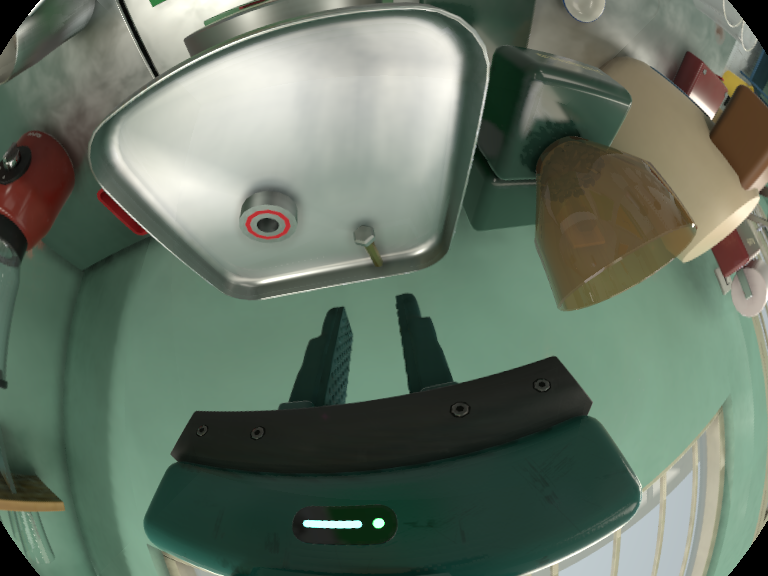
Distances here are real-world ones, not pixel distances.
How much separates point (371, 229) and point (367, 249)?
0.063ft

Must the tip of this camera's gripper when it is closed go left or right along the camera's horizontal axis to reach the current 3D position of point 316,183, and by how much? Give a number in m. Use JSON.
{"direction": "left", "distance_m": 0.032}

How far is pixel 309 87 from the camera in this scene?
0.090 metres

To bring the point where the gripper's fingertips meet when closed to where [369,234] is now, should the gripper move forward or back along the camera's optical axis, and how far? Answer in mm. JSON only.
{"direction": "forward", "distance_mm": 26}

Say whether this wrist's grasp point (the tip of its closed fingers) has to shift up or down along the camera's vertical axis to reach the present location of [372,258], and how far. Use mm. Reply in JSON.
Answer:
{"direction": "up", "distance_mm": 38}

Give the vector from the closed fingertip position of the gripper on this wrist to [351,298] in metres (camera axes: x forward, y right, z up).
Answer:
(0.192, -0.036, 0.002)

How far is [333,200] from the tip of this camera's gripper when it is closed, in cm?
7.4

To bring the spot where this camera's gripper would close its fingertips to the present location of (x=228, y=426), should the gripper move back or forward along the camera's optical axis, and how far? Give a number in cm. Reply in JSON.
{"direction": "back", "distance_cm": 9.2}

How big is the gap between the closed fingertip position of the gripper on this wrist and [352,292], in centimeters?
19.9

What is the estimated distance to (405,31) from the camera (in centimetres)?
7.2

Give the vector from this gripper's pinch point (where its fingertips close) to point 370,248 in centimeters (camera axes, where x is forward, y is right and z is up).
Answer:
(4.0, -0.4, 4.4)

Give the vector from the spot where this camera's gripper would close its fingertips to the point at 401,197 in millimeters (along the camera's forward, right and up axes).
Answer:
(14, 17, 73)

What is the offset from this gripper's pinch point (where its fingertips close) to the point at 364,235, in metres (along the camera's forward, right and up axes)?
(0.026, -0.007, 0.051)

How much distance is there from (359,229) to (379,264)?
0.046 m

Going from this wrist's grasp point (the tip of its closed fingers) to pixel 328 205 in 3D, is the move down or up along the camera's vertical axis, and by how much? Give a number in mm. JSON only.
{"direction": "up", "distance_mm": 67}

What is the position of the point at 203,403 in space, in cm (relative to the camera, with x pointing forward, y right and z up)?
(29.2, -24.9, -15.9)

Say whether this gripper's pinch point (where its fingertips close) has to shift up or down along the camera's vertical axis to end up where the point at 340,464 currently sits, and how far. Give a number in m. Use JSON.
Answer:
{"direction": "down", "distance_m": 0.021}

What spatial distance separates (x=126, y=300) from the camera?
1.217 ft

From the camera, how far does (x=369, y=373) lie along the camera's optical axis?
30.3 centimetres
